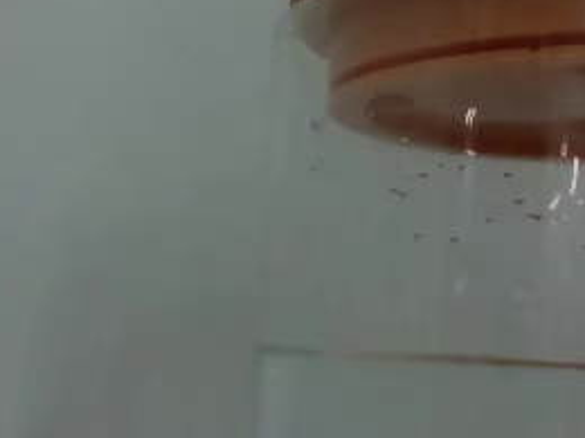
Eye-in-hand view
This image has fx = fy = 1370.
From this vantage point, how far off is the point at column 329, row 39? Tell me briefly.

Depth: 29.7 cm.

From this vantage point, how far off is the point at column 203, row 360? Tell me briefly.

Depth: 37.1 cm.

From this vantage point, how far off is the point at column 253, row 293? Tell me briefly.

Depth: 37.4 cm.

From this vantage point, how far off is the point at column 1, row 156? Tell me briefly.

Depth: 37.0 cm.

From this vantage point, how far off is the point at column 178, row 311? Tell me briefly.

Depth: 37.1 cm.

From this vantage point, how far off is the point at column 455, row 99? Tell me briefly.

Depth: 28.1 cm.

Can you measure the point at column 536, row 259 to the point at column 329, row 39? Answer in a sentence.

I get 6.6 cm.

Compute the depth of the point at column 536, row 259 in camera coordinates. Tell me briefly.

Looks like 30.6 cm.

